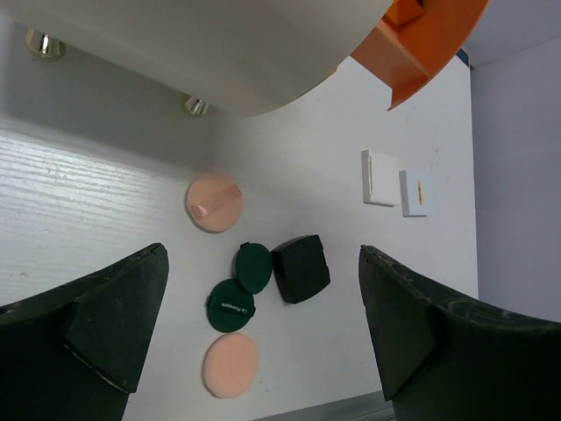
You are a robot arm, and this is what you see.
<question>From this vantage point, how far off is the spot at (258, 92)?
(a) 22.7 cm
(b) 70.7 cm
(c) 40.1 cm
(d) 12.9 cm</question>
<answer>a</answer>
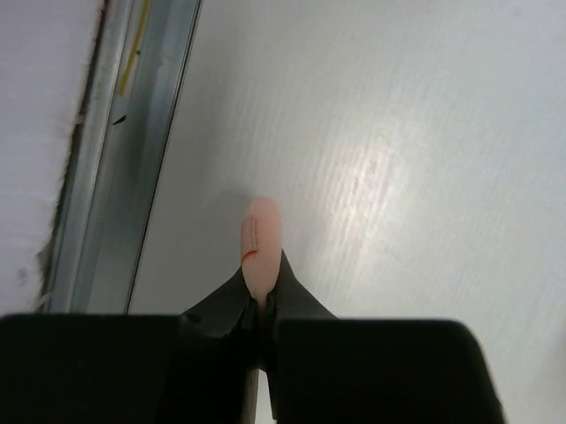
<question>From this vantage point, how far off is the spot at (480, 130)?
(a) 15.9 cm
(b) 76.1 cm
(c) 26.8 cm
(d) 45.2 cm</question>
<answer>a</answer>
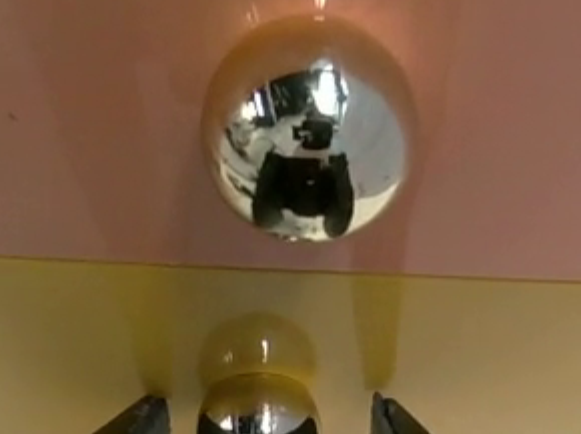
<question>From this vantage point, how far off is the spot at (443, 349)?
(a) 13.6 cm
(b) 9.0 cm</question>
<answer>a</answer>
